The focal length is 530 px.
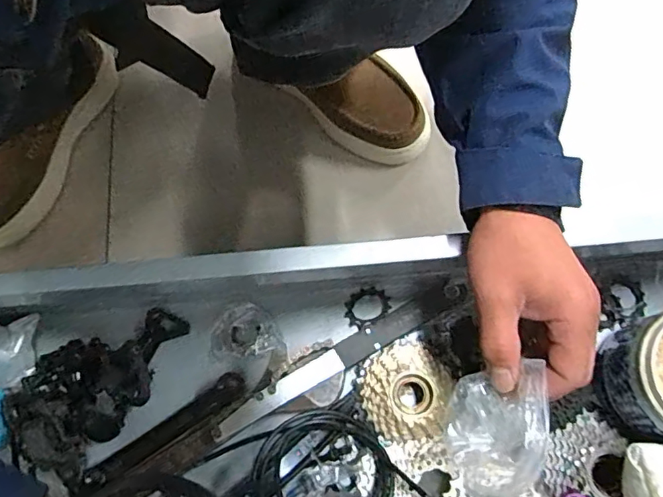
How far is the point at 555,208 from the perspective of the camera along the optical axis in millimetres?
368

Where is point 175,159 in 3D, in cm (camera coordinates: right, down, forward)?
(-19.1, -10.8, 65.0)

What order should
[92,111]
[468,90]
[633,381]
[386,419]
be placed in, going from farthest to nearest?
[92,111] → [386,419] → [633,381] → [468,90]

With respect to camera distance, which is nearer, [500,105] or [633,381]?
[500,105]

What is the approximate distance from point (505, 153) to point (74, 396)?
0.46m

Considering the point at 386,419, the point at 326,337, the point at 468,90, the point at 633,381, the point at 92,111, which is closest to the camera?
the point at 468,90

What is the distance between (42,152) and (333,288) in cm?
36.2

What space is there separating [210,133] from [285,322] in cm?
26.4

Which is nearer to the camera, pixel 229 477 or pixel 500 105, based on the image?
pixel 500 105

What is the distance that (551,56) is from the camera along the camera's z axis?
0.36 metres

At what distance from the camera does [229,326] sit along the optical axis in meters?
0.55

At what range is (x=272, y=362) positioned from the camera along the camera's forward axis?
53.1 cm

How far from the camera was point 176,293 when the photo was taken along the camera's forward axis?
566mm

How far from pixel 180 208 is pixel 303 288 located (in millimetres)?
187

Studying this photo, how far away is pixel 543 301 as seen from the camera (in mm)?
341

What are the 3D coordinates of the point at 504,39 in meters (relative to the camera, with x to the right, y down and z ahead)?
(0.117, -0.140, 0.355)

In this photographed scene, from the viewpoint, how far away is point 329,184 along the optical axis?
0.63 meters

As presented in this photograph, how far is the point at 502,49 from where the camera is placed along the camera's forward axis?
0.36 meters

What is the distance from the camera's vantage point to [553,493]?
18.74 inches

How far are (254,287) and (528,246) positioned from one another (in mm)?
305

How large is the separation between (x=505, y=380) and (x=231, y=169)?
421mm

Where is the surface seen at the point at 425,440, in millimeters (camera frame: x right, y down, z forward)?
(86, 178, 492)

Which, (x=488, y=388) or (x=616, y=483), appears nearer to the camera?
(x=488, y=388)
